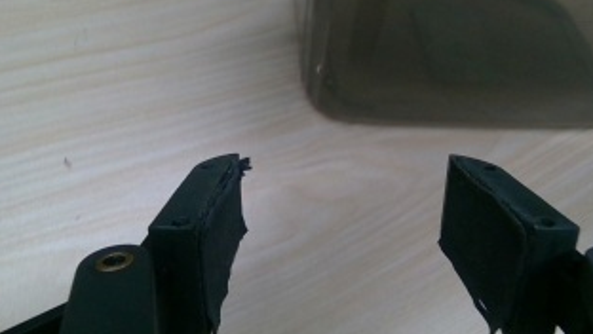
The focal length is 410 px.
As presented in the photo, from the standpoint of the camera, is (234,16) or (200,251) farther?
(234,16)

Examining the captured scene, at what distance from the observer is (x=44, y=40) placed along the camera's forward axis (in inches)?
9.02

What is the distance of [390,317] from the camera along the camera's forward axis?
0.167 metres

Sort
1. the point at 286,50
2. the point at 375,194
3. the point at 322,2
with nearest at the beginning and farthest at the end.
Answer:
the point at 322,2
the point at 375,194
the point at 286,50

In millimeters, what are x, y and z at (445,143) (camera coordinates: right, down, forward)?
(79, -13, 216)

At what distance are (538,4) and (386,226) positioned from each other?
0.107 m

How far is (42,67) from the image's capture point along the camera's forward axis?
21.9 centimetres

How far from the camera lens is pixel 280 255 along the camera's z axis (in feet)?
0.581

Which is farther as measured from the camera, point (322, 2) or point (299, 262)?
point (299, 262)

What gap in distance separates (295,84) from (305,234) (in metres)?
0.089

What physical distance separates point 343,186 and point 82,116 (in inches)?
5.19

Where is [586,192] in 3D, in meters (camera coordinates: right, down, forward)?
(0.150, 0.013, 0.207)

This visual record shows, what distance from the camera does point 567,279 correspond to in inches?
2.68

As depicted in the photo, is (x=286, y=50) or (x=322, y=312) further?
(x=286, y=50)

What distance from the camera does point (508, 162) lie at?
0.700 feet

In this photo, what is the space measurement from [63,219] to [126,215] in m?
0.025

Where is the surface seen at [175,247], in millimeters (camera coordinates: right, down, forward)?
(-21, 14, 74)

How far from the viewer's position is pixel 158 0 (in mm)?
254

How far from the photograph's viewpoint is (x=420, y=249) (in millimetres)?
184

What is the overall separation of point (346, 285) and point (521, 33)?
4.90 inches

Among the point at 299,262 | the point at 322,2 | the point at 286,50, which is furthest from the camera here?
the point at 286,50

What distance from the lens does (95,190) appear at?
0.608ft
